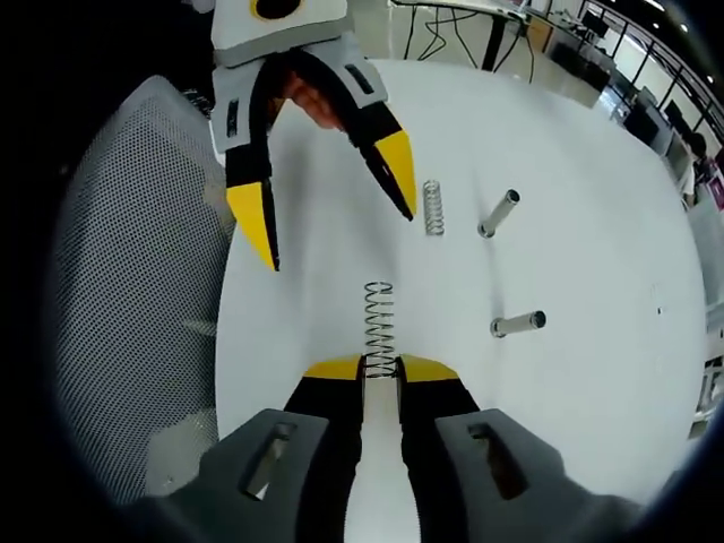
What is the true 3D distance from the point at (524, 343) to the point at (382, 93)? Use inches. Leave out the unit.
8.8
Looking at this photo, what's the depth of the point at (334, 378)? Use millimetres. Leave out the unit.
90
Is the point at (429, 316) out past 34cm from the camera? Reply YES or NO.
NO
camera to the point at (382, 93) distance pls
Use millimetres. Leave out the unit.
116
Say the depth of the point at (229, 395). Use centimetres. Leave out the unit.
15.4
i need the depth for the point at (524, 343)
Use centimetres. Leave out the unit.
17.4
